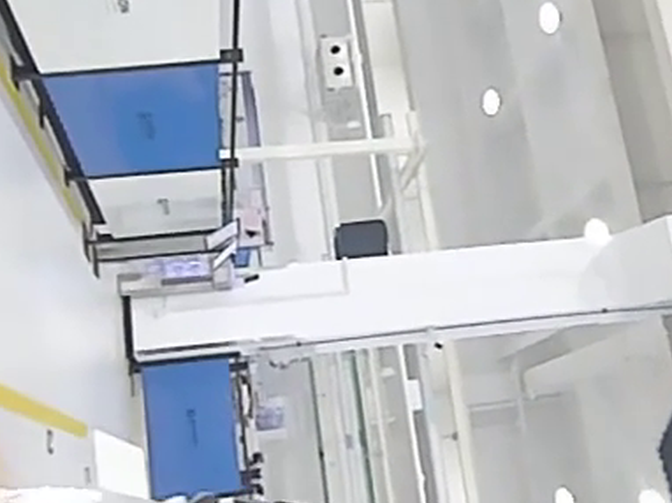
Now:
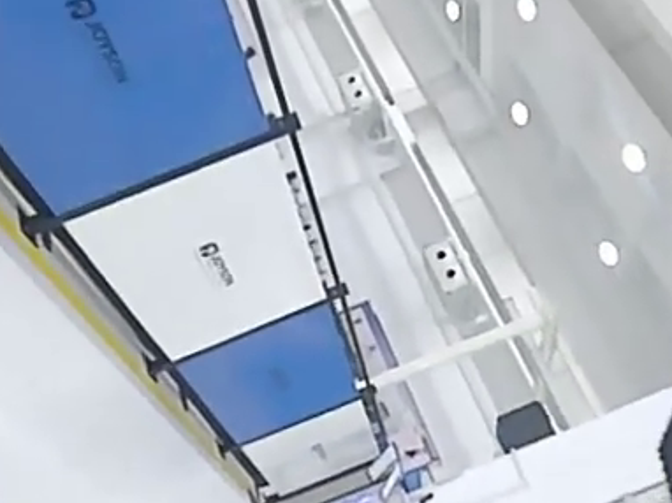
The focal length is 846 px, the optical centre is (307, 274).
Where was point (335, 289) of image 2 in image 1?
[230, 52]
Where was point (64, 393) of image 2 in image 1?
out of view
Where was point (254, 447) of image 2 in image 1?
[100, 183]
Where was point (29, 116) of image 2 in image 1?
out of view
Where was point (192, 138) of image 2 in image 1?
out of view
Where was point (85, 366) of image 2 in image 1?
out of view
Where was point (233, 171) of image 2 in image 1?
out of view
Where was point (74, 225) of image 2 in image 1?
out of view
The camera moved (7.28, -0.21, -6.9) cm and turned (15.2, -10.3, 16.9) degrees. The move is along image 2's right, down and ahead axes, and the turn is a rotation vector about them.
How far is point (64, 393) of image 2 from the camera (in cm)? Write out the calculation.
Same point in image 1: out of view, so can't triangulate
Estimated depth ~ 305.0 cm
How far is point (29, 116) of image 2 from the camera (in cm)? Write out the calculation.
Same point in image 1: out of view, so can't triangulate
Estimated depth ~ 284.8 cm
